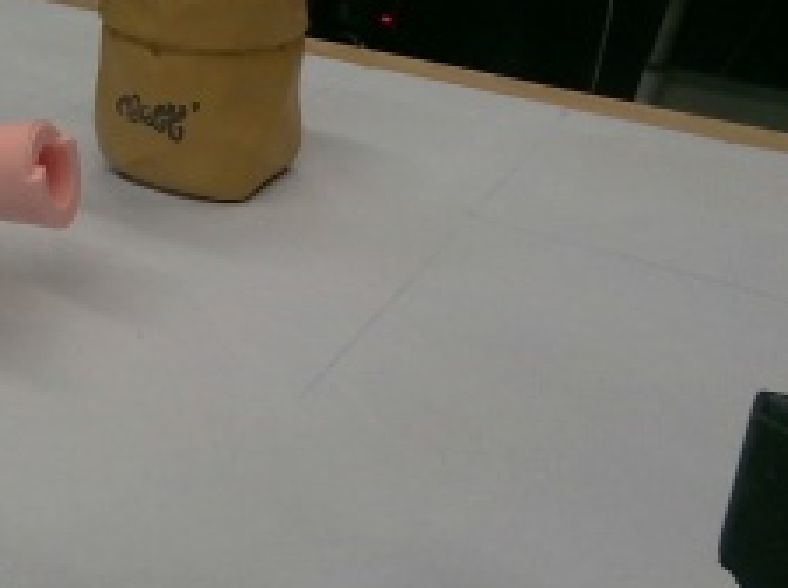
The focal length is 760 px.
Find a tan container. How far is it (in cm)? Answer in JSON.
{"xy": [201, 33], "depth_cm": 26.3}
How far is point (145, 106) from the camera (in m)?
0.286
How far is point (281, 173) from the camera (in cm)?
32.5
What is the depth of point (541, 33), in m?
1.592
